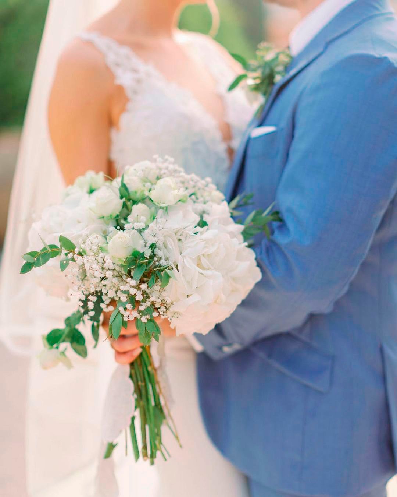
Is pixel <347, 343> farther from the camera than the bridal bouquet at pixel <142, 269>, or is it the other way around? -> Pixel <347, 343>
Check: pixel <182, 275> nearer than 20 inches to camera? -> No
Checking: how far is pixel <389, 67> from my camera right now in inches? No need to be exact. -> About 40 inches
What's the spatial distance between the bridal bouquet at pixel <142, 269> and pixel <347, 343> in inches? No need to be exact. -> About 16 inches
From the camera, how far is pixel <189, 382> in inches? No need to be exact. -> About 51 inches
what is distance between pixel <189, 382> and pixel <182, 275>
(in inches) No need to be exact. -> About 17 inches
